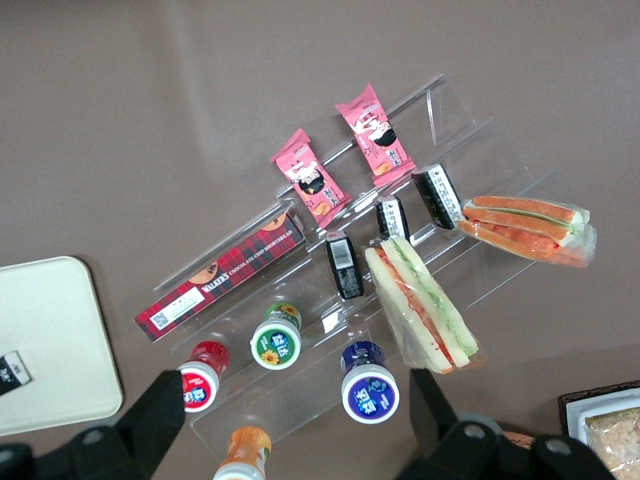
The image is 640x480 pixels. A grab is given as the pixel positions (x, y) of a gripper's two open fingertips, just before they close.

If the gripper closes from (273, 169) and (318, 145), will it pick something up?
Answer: Yes

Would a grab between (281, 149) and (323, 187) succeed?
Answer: No

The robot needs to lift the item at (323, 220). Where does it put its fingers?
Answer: [[279, 184], [325, 152]]

